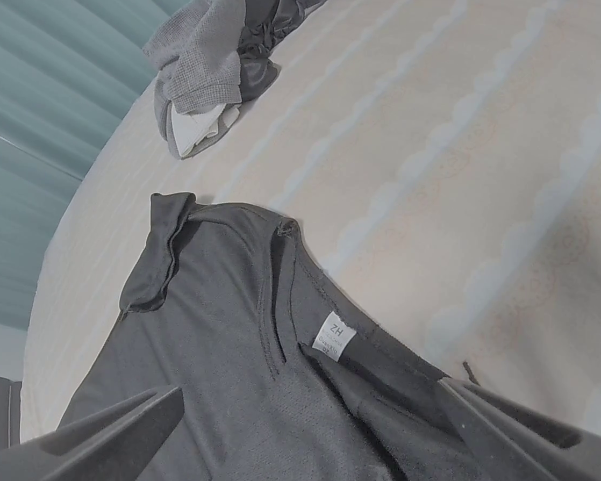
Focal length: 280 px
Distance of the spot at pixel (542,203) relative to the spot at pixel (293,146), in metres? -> My estimate is 0.190 m.
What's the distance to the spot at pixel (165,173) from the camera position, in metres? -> 0.392 m from the camera.
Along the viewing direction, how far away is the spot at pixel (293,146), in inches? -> 9.4 in from the camera.
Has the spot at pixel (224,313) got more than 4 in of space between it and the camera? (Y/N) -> Y
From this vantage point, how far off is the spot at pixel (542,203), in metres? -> The spot at pixel (542,203) sits about 0.113 m away.
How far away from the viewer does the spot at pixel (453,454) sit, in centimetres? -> Close to 9.0 cm.
